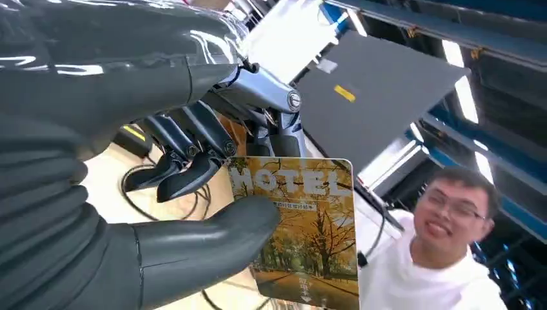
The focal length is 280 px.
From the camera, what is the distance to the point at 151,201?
426mm

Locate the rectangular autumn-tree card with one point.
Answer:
(303, 233)
